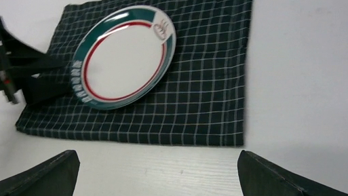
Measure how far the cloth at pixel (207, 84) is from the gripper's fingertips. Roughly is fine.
25 centimetres

